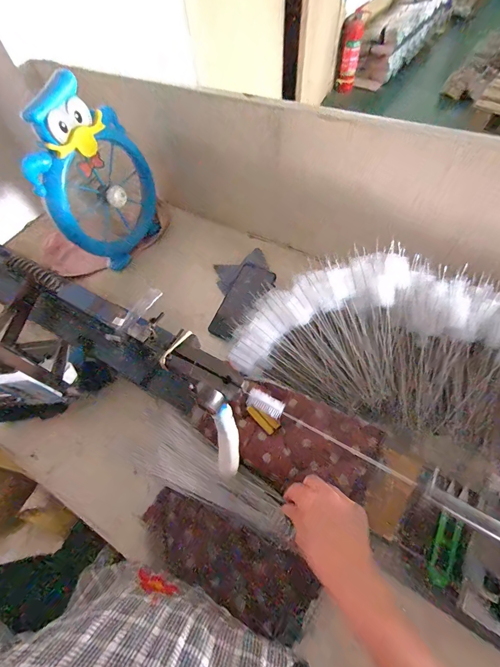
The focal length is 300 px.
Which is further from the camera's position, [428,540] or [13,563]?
[13,563]

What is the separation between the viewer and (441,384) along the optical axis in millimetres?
443

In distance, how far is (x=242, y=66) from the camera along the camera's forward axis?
1625mm

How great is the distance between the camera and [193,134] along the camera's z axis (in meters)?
0.648

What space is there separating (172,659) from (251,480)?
21.1 cm

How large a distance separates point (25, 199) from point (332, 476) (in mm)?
1364

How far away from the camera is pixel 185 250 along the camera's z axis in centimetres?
74.9

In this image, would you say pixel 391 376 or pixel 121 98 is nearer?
pixel 391 376

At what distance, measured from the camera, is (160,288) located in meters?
0.734

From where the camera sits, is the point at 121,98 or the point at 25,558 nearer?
the point at 25,558

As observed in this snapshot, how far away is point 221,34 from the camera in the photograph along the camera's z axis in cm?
140.7

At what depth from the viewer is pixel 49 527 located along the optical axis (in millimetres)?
515

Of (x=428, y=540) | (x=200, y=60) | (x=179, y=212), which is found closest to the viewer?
(x=428, y=540)

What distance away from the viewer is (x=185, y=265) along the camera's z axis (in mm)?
751

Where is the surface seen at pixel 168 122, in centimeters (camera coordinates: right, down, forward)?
(-16.7, -43.3, 62.4)

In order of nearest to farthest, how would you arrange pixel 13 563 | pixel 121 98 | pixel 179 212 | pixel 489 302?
1. pixel 489 302
2. pixel 13 563
3. pixel 121 98
4. pixel 179 212

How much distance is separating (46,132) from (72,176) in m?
0.071

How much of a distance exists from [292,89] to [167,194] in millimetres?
1854

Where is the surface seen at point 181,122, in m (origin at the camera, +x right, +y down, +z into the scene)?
(-0.142, -0.439, 0.629)

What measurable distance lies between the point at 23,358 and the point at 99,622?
0.291 meters

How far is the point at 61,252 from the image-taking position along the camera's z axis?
0.709m

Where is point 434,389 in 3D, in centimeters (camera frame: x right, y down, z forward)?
(27.1, 8.1, 44.5)

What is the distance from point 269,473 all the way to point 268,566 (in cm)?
10.5
